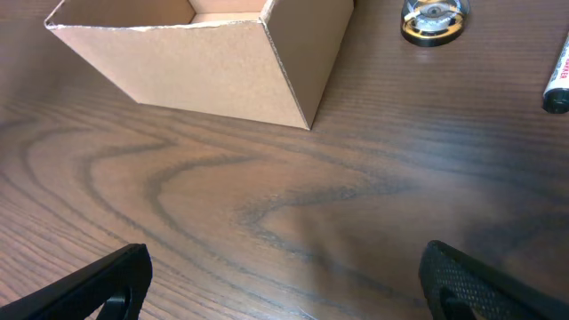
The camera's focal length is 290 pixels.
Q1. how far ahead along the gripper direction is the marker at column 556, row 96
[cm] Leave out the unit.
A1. 9.5

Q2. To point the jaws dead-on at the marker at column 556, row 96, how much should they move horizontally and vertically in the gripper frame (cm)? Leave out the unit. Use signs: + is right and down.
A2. [15.8, -3.5]

